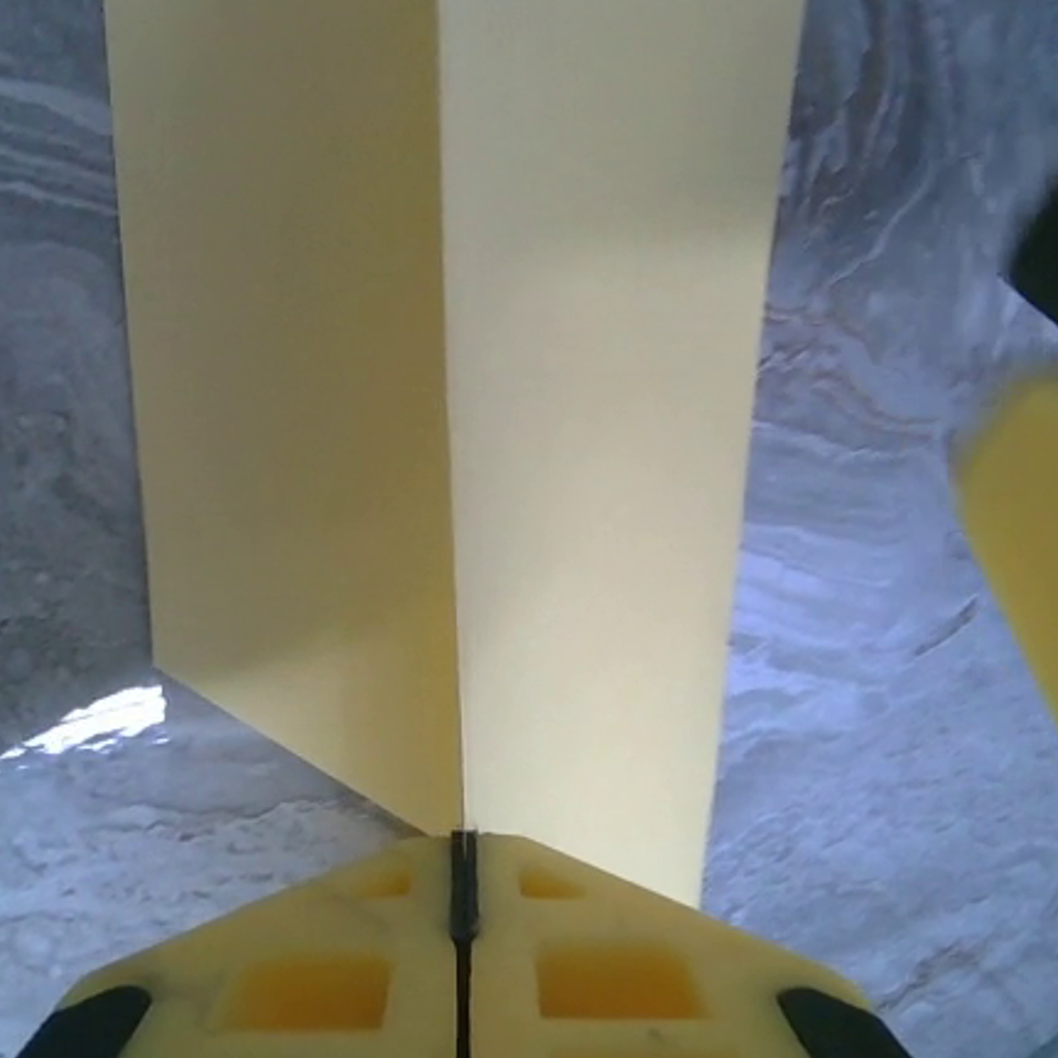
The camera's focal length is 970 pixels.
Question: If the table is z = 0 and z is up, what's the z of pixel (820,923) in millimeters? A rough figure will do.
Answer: Roughly 0 mm

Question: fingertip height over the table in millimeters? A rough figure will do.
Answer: Roughly 36 mm

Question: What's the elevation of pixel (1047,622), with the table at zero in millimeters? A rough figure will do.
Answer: Roughly 64 mm

